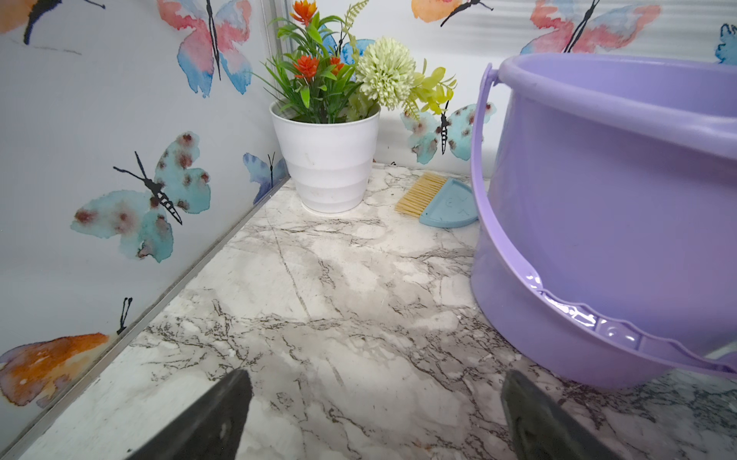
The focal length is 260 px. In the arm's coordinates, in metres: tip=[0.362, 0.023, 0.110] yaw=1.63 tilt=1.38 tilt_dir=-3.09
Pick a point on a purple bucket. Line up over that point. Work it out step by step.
Purple bucket: at (613, 214)
Spot straight below the gripper: below the picture
Offset right in the picture ≈ 0.102 m
Offset up in the picture ≈ 0.049 m
Picture right, in the arm's axes = (cos(yaw), sin(yaw)) = (cos(1.63), sin(1.63)) = (-0.059, 0.998)
Picture up, in the arm's axes = (-sin(yaw), cos(yaw)) = (-0.998, -0.059)
Move = offset right · picture right + offset up · picture up = 0.102 · (-0.059, 0.998) + 0.049 · (-0.998, -0.059) = (-0.055, 0.099) m
Goal = tip + move = (0.362, 0.023) + (-0.055, 0.099) = (0.307, 0.122) m
Distance to move = √((-0.055)² + 0.099²) = 0.113 m
Lined up before moving (within 0.02 m)? 0.113 ≥ 0.02, so no
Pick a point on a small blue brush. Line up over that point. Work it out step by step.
Small blue brush: at (438, 200)
Spot straight below the gripper: below the picture
Offset right in the picture ≈ 0.096 m
Offset up in the picture ≈ 0.265 m
Picture right, in the arm's axes = (cos(yaw), sin(yaw)) = (cos(1.63), sin(1.63)) = (-0.059, 0.998)
Picture up, in the arm's axes = (-sin(yaw), cos(yaw)) = (-0.998, -0.059)
Move = offset right · picture right + offset up · picture up = 0.096 · (-0.059, 0.998) + 0.265 · (-0.998, -0.059) = (-0.270, 0.080) m
Goal = tip + move = (0.362, 0.023) + (-0.270, 0.080) = (0.092, 0.103) m
Distance to move = √((-0.270)² + 0.080²) = 0.282 m
Lined up before moving (within 0.02 m)? 0.282 ≥ 0.02, so no
